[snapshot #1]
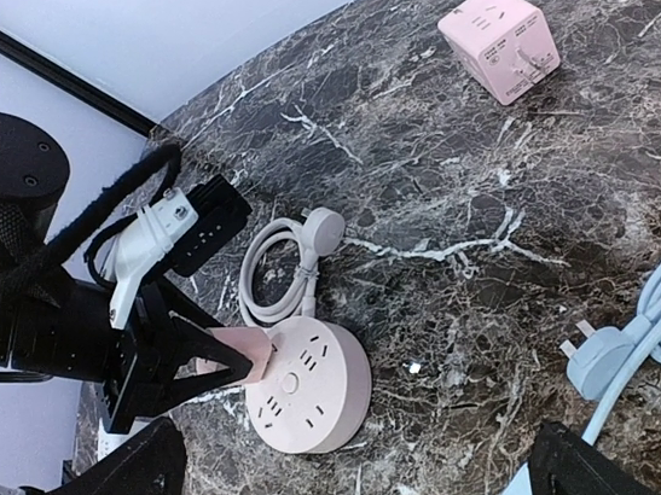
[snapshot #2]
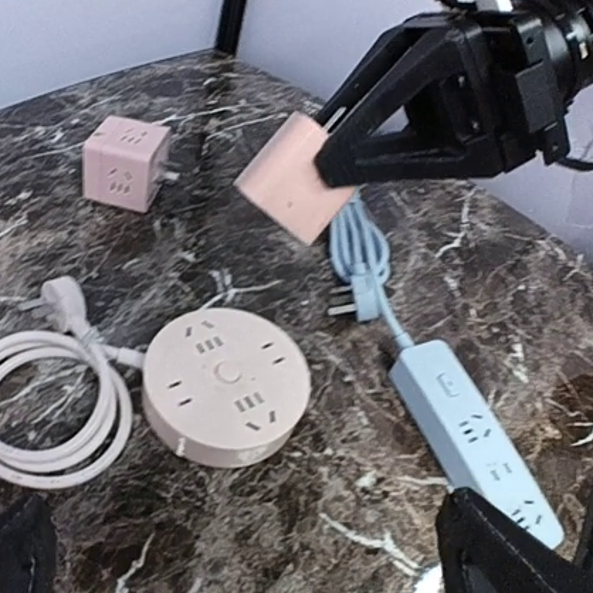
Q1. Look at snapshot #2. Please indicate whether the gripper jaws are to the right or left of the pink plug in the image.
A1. right

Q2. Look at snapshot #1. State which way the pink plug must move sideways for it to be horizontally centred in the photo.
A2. left

